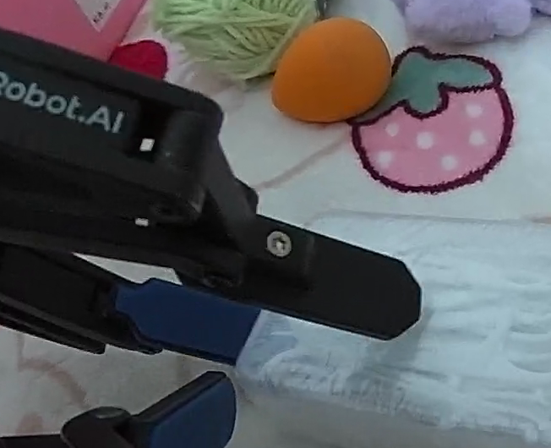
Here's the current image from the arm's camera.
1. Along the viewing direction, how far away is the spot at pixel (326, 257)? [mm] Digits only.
120
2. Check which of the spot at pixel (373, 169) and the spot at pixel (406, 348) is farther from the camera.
spot at pixel (373, 169)
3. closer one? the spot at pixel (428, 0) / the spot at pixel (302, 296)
spot at pixel (302, 296)
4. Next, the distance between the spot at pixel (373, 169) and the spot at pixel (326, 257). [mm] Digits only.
104
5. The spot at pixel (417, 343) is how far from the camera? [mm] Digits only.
121
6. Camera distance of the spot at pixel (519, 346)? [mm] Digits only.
110
